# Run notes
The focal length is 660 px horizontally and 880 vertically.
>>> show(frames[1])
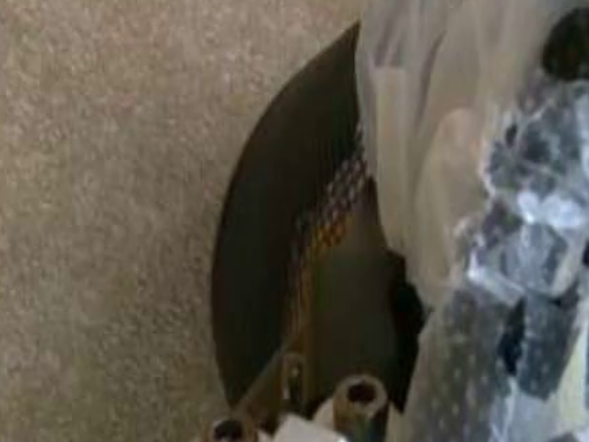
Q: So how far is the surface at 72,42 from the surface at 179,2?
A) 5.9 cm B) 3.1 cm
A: A
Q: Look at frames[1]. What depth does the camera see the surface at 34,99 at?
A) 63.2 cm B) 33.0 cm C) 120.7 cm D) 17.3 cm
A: B
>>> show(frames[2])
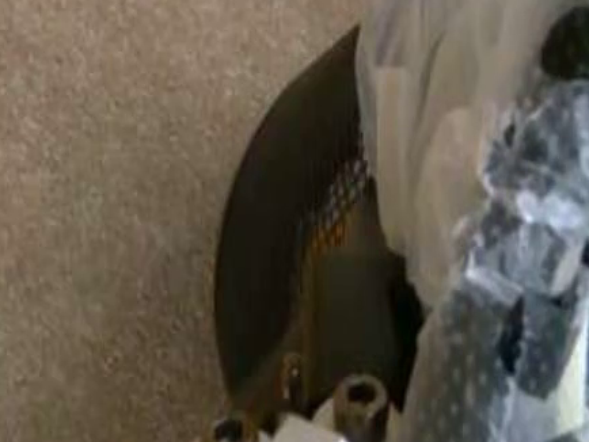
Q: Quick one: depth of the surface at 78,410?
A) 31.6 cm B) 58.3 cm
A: A
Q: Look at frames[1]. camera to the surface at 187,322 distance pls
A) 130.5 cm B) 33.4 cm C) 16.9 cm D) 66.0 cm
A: B
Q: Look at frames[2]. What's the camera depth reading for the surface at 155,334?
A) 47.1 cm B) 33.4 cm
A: B
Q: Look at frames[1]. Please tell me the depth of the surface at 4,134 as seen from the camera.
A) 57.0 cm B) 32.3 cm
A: B
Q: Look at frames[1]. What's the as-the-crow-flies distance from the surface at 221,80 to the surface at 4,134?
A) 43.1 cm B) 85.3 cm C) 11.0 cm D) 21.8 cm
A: C
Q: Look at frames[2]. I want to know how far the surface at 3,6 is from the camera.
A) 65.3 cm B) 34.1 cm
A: B
